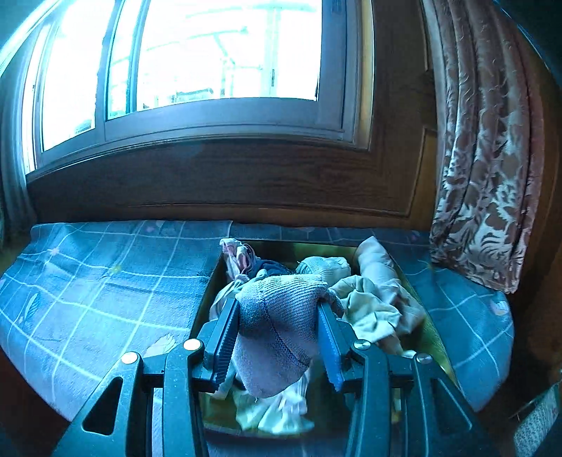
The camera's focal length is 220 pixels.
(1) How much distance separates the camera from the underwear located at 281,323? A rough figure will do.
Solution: Approx. 11 cm.
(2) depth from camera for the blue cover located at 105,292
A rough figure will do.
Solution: Approx. 27 cm.
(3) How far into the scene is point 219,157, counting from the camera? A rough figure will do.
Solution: Approx. 42 cm.
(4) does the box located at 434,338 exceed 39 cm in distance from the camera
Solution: No.
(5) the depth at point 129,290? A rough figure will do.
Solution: Approx. 29 cm.
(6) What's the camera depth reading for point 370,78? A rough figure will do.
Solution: Approx. 33 cm.
